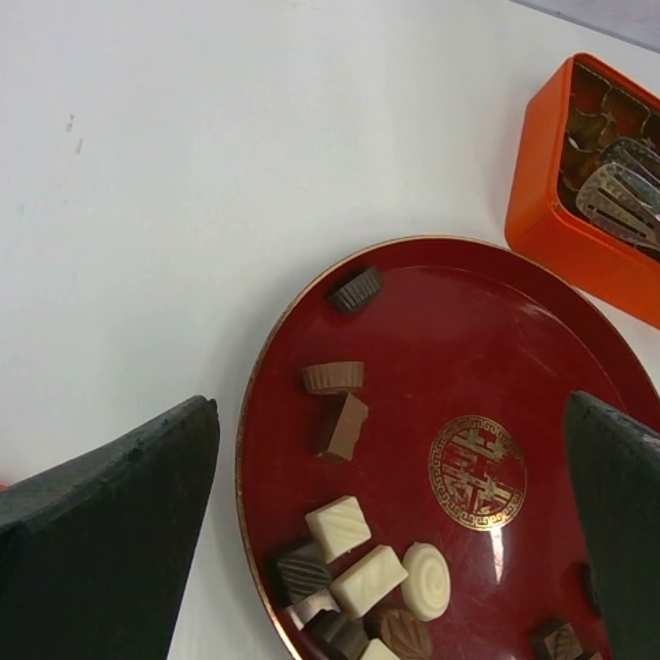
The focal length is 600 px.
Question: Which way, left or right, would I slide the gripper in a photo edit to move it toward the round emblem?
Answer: right

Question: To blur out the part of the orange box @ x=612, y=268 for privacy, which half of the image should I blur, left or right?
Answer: right

